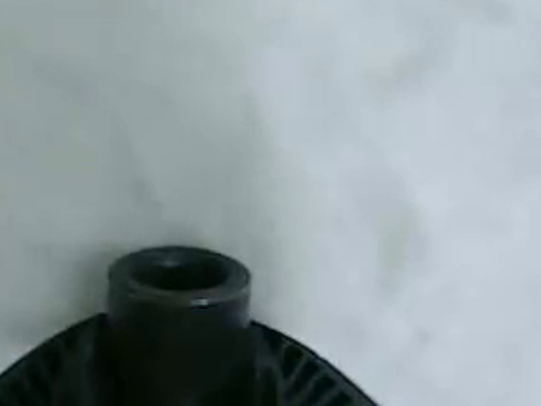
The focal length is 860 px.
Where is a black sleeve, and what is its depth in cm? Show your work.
Location: (180, 389)
Edge pixels: (94, 390), (252, 390)
Size in pixels = 252 - 94 = 158 px
Real size ≈ 2.3 cm
Depth = focal length · real size / size in pixels = 860 · 2.3 / 158 = 12.5 cm
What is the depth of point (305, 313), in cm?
13.9
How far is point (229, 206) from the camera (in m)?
0.13
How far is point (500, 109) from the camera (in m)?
0.12
